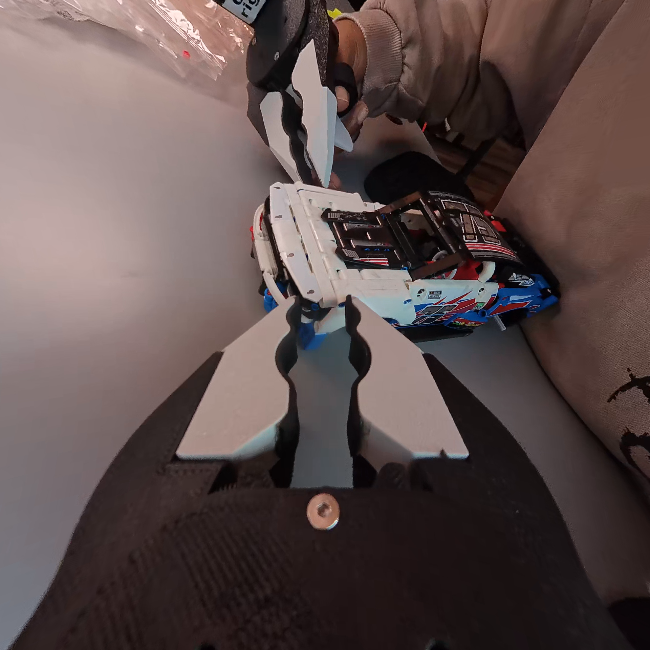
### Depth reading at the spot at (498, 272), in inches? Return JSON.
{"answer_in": 8.4}

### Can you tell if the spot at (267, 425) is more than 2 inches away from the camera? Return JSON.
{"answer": true}

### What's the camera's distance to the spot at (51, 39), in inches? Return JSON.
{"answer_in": 9.9}

